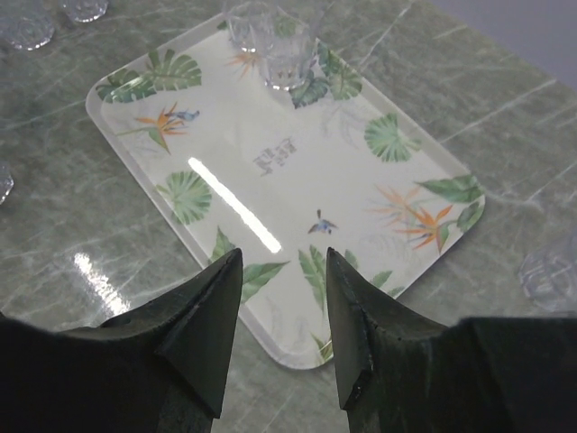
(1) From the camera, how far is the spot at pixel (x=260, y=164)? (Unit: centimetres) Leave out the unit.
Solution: 42.7
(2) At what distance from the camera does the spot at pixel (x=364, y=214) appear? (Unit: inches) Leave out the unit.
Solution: 16.0
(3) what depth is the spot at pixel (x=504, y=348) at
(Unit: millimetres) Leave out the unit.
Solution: 32
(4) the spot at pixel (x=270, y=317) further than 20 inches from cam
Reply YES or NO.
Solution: NO.
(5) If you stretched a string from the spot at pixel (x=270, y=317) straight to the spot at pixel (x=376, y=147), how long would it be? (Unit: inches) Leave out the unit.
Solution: 9.4
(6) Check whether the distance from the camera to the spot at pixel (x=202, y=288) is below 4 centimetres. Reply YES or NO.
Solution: NO.
